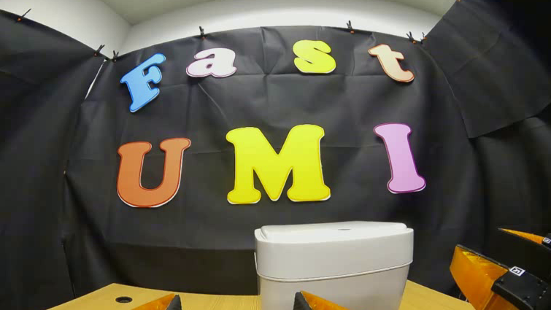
Operator: Please compute the straight-line distance between the surface at (197,100) and the surface at (174,144). Measure in mm. Write numbers in words.
Robot: Two hundred twenty-six millimetres.
Operator: Please compute the straight-line distance between the surface at (322,258) and the surface at (148,150). Measure in mm. Write numbers in words.
Robot: Seven hundred sixty-seven millimetres.
Operator: Please compute the straight-line distance between the surface at (233,217) and the surface at (109,120). Measure in mm. Write numbers in words.
Robot: Seven hundred sixteen millimetres.
Operator: which is deeper the surface at (52,271) or the surface at (109,120)
Robot: The surface at (109,120).
Operator: When you look at this picture and think about how far things are from the camera, which would you say is nearer, the surface at (322,258) or the surface at (197,100)?
Robot: The surface at (322,258).
Operator: Estimate how far from the lens the surface at (148,150) is. Measure in mm. Write numbers in words.
Robot: Seven hundred fifty-seven millimetres.
Operator: Is the surface at (233,217) less than 1000 millimetres away from where the picture was taken?
Robot: Yes.
